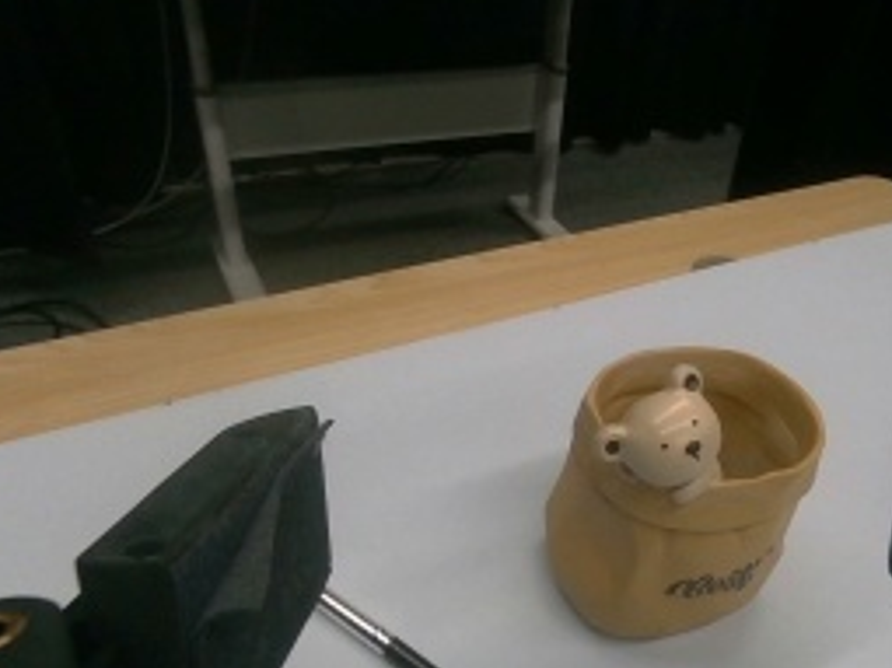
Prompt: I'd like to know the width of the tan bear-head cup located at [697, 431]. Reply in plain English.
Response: The width across the tan bear-head cup located at [697, 431] works out to 7.2 centimeters.

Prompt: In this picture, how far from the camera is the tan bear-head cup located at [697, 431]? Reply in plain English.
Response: Looking through the camera, the tan bear-head cup located at [697, 431] is about 20.1 centimeters away.

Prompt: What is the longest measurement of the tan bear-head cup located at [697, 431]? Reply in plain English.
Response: The estimate for the length of the tan bear-head cup located at [697, 431] is 10.3 centimeters.

